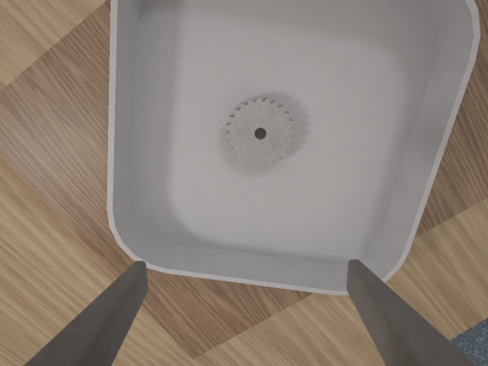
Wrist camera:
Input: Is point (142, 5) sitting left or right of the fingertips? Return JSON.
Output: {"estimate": "left"}
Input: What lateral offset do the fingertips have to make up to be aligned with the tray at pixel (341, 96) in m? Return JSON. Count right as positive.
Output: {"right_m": 0.074}
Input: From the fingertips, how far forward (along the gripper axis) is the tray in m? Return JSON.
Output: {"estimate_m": 0.140}
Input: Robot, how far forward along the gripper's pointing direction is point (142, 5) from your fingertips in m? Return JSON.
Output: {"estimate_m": 0.138}
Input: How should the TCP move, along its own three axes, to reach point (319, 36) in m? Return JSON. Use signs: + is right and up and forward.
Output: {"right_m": 0.054, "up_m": 0.111, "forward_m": 0.139}
